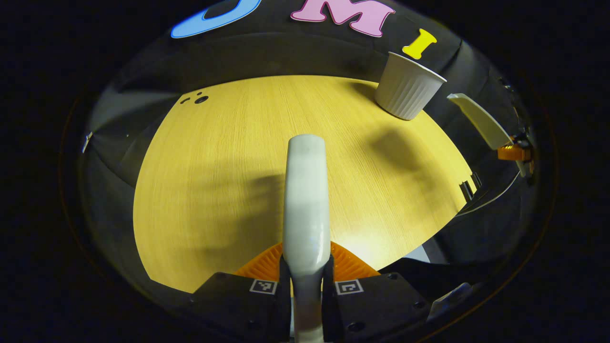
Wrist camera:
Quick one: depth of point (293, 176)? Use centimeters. about 12.7 cm
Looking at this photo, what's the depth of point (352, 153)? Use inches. about 12.3 in
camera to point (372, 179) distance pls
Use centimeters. about 28.3 cm
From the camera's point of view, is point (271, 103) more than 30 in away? no
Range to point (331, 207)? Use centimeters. about 24.6 cm
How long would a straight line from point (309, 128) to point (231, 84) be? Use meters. about 0.419 m
